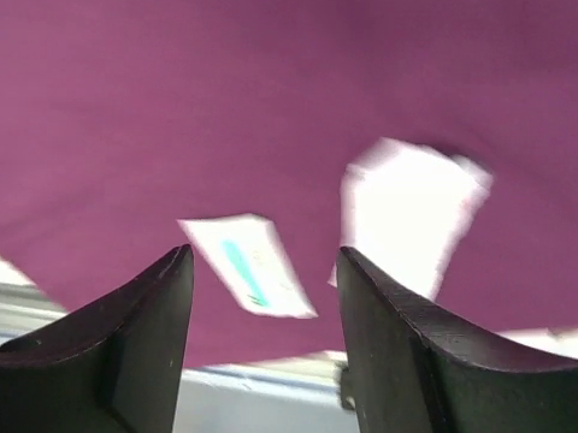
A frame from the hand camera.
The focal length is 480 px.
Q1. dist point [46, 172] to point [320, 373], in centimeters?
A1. 25.2 cm

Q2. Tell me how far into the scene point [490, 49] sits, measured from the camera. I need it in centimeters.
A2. 16.4 cm

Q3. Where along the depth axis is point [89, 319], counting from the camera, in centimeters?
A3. 8.7 cm

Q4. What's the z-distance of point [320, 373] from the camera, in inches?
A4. 15.0 in

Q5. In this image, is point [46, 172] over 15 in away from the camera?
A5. nope

